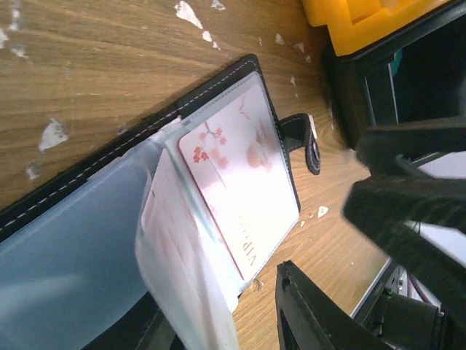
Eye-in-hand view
(1) To end up at the black card holder at (65, 242), should the yellow bin at (357, 23) be nudged left or right?
Solution: Left.
(2) In the image, should the yellow bin at (357, 23) move up or down to reach the black card holder at (65, 242)?
Solution: Down.
(3) If the robot picked up the yellow bin at (357, 23) and carried it to the black card holder at (65, 242), would that object end up farther from the camera or closer to it than where it started?
Solution: Closer.
